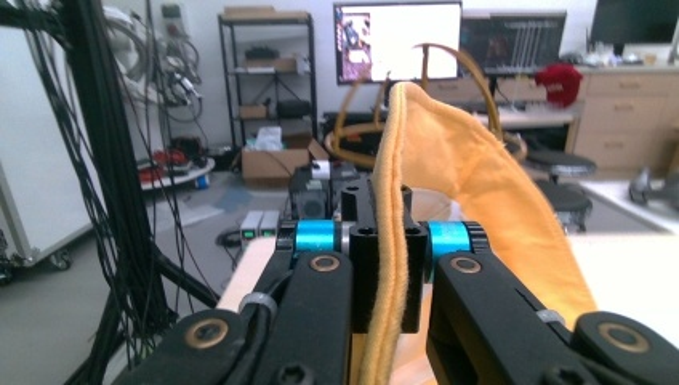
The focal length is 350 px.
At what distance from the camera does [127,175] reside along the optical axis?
1025 millimetres

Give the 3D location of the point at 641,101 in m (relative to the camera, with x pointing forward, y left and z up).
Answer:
(2.425, -2.135, 0.628)

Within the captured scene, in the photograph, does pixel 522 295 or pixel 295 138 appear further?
pixel 295 138

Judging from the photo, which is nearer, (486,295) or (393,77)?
(486,295)

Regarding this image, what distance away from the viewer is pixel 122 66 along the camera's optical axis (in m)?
2.194

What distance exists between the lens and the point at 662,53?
2649mm

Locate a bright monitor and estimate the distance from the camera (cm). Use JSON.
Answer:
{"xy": [399, 39], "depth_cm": 163.9}

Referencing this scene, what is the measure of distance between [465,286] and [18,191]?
1.905 metres

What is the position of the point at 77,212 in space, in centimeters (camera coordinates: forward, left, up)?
(176.1, 133.4, -10.9)

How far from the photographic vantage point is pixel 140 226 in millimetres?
1079

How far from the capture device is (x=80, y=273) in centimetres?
162.8

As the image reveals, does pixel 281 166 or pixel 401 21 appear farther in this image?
pixel 281 166

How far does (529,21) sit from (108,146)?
5.973 ft

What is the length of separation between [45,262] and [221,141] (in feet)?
5.617

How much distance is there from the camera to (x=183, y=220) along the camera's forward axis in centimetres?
211.7

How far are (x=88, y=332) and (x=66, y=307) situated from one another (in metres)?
0.232

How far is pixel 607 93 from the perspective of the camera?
95.25 inches

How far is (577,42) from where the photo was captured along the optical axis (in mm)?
2780
